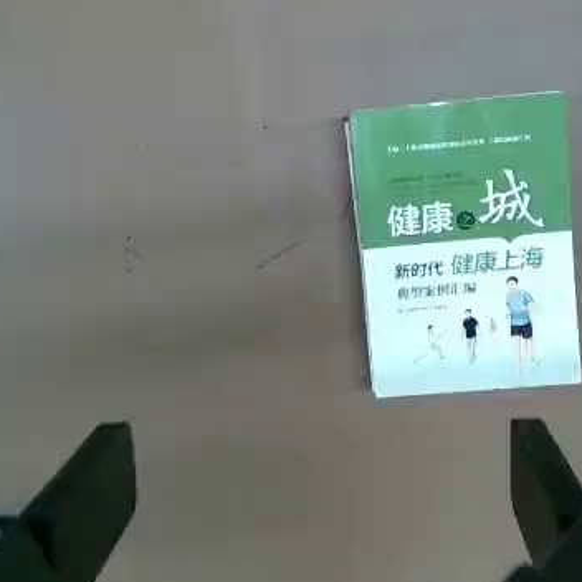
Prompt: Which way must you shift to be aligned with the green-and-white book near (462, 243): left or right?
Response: It's right for the green-and-white book near (462, 243).

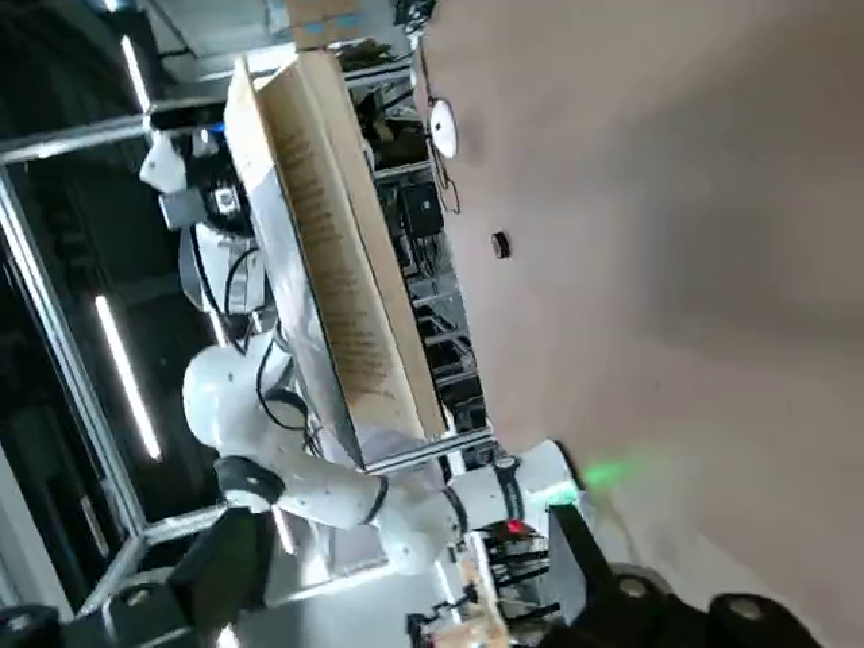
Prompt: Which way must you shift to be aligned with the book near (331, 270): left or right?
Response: It's left for the book near (331, 270).

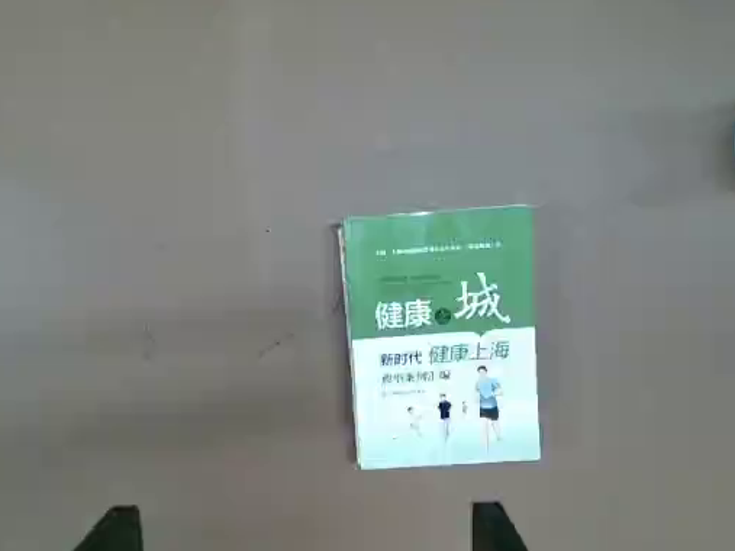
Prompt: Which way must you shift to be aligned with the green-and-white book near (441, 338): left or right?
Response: It's right for the green-and-white book near (441, 338).

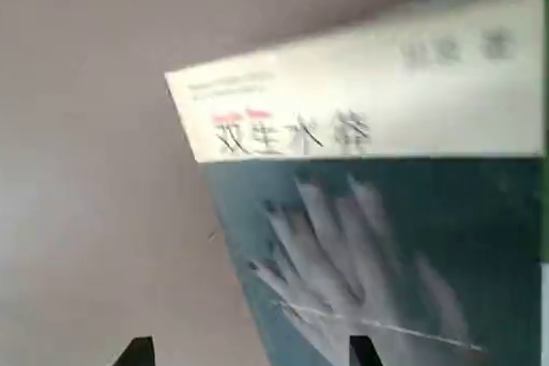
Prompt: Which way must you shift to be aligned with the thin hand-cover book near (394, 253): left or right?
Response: It's right for the thin hand-cover book near (394, 253).

